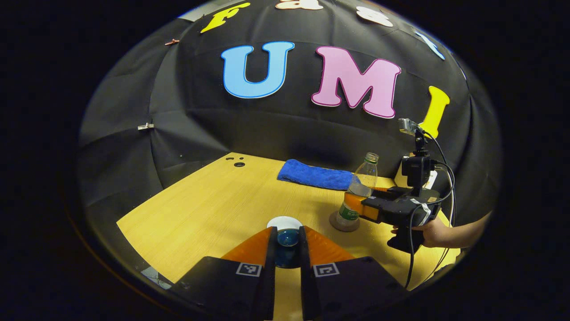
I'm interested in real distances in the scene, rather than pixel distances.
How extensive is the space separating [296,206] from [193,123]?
29.73 inches

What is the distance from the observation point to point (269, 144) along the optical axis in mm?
709

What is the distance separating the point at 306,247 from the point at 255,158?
73.5cm

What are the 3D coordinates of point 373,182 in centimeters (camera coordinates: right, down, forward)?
(18.3, 4.5, 26.9)

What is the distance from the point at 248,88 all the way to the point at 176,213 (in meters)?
0.601

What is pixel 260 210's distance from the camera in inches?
15.67

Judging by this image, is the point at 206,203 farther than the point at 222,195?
No

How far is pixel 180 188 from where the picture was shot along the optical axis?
0.427 metres

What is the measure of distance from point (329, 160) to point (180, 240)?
0.685m

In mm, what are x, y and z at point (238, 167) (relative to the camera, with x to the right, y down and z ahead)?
(-242, 19, 670)

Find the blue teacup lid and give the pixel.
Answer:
(287, 237)

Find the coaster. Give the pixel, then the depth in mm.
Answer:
(345, 228), 337 mm

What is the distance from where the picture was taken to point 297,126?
2.019ft

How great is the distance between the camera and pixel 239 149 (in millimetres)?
776

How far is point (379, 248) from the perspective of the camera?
251 mm

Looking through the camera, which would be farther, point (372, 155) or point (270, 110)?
point (270, 110)

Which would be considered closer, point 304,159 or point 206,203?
point 206,203

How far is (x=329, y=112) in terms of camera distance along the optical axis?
54.5 centimetres

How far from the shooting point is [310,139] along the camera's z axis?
0.642 metres
